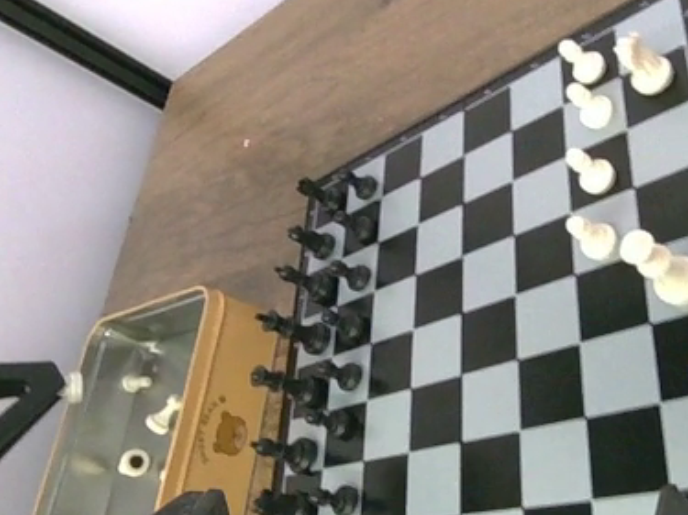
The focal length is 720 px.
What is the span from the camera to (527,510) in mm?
275

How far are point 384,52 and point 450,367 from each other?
283 millimetres

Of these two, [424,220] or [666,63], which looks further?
[424,220]

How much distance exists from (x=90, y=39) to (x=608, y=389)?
776mm

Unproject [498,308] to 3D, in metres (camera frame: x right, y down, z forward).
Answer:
(0.072, 0.024, 0.327)

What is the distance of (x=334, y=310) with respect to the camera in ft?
1.420

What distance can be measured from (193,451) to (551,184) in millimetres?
258

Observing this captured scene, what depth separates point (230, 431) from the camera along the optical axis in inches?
17.74

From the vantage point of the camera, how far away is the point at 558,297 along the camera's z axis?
0.995 feet

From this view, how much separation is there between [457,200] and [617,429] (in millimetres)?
159

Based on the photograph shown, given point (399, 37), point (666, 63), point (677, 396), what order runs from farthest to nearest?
point (399, 37) → point (666, 63) → point (677, 396)

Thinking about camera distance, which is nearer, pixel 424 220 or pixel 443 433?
pixel 443 433

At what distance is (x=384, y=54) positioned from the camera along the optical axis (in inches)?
20.91

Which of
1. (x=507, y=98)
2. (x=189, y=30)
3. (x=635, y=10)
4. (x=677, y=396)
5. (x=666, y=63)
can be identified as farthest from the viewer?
(x=189, y=30)

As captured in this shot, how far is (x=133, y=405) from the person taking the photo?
60.1cm

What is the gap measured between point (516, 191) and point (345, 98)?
9.22 inches

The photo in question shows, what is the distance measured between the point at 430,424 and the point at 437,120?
0.604ft

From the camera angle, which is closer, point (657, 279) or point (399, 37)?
point (657, 279)

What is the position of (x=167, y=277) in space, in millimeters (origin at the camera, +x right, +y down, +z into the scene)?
(-157, 19, 669)

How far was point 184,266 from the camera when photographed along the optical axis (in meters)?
0.650

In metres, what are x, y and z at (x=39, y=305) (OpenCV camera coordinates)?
(-0.315, 0.050, 0.785)

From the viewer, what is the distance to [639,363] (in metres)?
0.262

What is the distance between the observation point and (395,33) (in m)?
0.531
